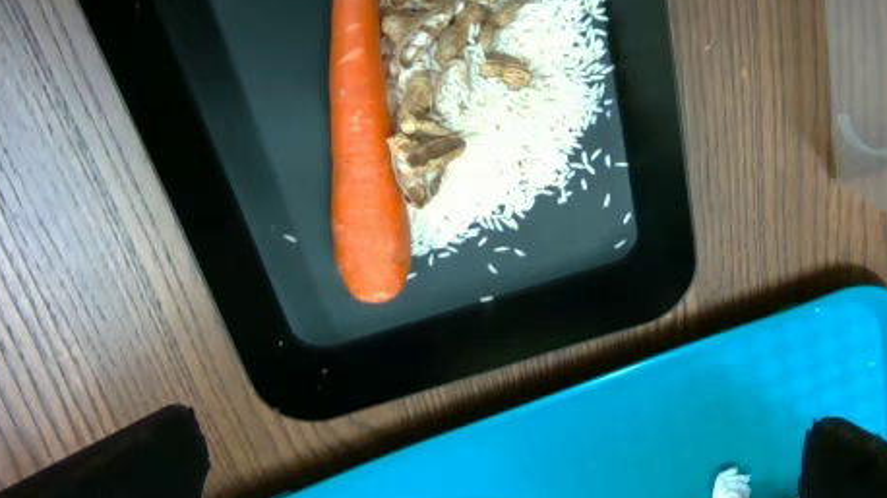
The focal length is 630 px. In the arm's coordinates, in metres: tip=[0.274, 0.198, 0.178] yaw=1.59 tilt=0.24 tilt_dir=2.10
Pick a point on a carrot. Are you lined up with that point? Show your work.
Carrot: pixel (368, 204)
Going straight down, the gripper lands at: (415, 171)
Error right in the picture ≈ -0.018 m
Error up in the picture ≈ -0.013 m
Picture right, in the arm's axes = (cos(yaw), sin(yaw)) = (cos(1.59), sin(1.59)) = (-0.019, 1.000)
Picture up, in the arm's axes = (-sin(yaw), cos(yaw)) = (-1.000, -0.019)
Move = error right * picture right + error up * picture up = -0.018 * (-0.019, 1.000) + (-0.013) * (-1.000, -0.019) = (0.013, -0.018) m
Goal = tip + move = (0.274, 0.198) + (0.013, -0.018) = (0.287, 0.180) m
Length of the move = sqrt(0.013^2 + (-0.018)^2) = 0.022 m
Lined up (within 0.02 m)? 0.022 >= 0.02, so no
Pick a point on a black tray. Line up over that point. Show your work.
Black tray: pixel (208, 35)
Going straight down, the gripper lands at: (415, 171)
Error right in the picture ≈ -0.074 m
Error up in the picture ≈ 0.049 m
Picture right, in the arm's axes = (cos(yaw), sin(yaw)) = (cos(1.59), sin(1.59)) = (-0.019, 1.000)
Picture up, in the arm's axes = (-sin(yaw), cos(yaw)) = (-1.000, -0.019)
Move = error right * picture right + error up * picture up = -0.074 * (-0.019, 1.000) + 0.049 * (-1.000, -0.019) = (-0.048, -0.075) m
Goal = tip + move = (0.274, 0.198) + (-0.048, -0.075) = (0.226, 0.123) m
Length of the move = sqrt((-0.048)^2 + (-0.075)^2) = 0.089 m
Lined up before moving (within 0.02 m)? 0.089 >= 0.02, so no
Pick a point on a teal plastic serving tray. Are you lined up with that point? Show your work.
Teal plastic serving tray: pixel (574, 479)
Going straight down, the gripper lands at: (415, 171)
Error right in the picture ≈ 0.082 m
Error up in the picture ≈ -0.186 m
Picture right, in the arm's axes = (cos(yaw), sin(yaw)) = (cos(1.59), sin(1.59)) = (-0.019, 1.000)
Picture up, in the arm's axes = (-sin(yaw), cos(yaw)) = (-1.000, -0.019)
Move = error right * picture right + error up * picture up = 0.082 * (-0.019, 1.000) + (-0.186) * (-1.000, -0.019) = (0.184, 0.086) m
Goal = tip + move = (0.274, 0.198) + (0.184, 0.086) = (0.458, 0.284) m
Length of the move = sqrt(0.184^2 + 0.086^2) = 0.203 m
Lined up (within 0.02 m)? 0.203 >= 0.02, so no
